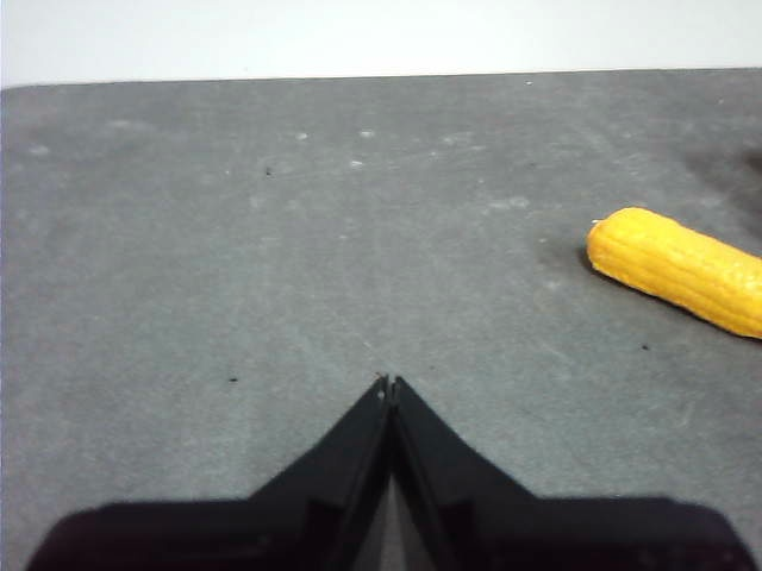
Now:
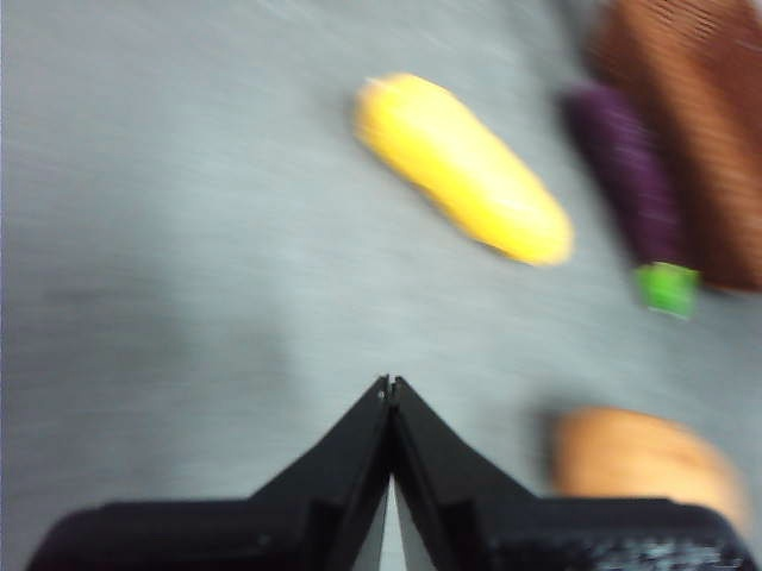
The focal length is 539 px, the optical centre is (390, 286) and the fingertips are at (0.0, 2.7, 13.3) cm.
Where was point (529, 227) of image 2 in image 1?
out of view
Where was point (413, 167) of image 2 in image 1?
[645, 278]
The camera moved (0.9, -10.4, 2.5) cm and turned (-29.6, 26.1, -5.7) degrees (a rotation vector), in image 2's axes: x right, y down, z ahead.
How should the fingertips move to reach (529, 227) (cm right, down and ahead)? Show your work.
Same point in image 1: out of view, so can't triangulate
Depth by eye: about 29.3 cm
Right of the camera = (x - centre x) * depth / focal length = (529 - 390) * 29.3 / 539 = 7.6 cm
Down from the camera = (y - centre y) * depth / focal length = (227 - 286) * 29.3 / 539 = -3.2 cm
Offset = (right, down, depth) - fingertips = (7.6, -3.2, 29.3) - (0.0, 2.7, 13.3) = (7.6, -5.9, 16.0) cm
If I closed now, would that point be between the fingertips? no
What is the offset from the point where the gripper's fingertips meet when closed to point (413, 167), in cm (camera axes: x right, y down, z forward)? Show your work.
Same point in image 1: (645, 278)
Lens distortion: small
Corrected for the turn = (645, 278) rotated by (29.6, -26.1, 5.7) degrees = (408, -2)
Shift in y = -2 - 167 = -169 px
Pixels from centre = -2 - 286 = -288 px
Depth = (focal length * move down - pixels from centre * move ahead) / shift = (539 * (-10.4) - (-288) * 2.5) / (-169) = (-5605.6 - (-720)) / (-169) = -4885.6 / (-169) = 28.9 cm
Right of the camera = (x - centre x) * depth / focal length = (413 - 390) * 28.9 / 539 = 1.2 cm
Down from the camera = (y - centre y) * depth / focal length = (167 - 286) * 28.9 / 539 = -6.4 cm
Offset = (right, down, depth) - fingertips = (1.2, -6.4, 28.9) - (0.0, 2.7, 13.3) = (1.2, -9.1, 15.6) cm
If I closed now, would that point be between the fingertips? no
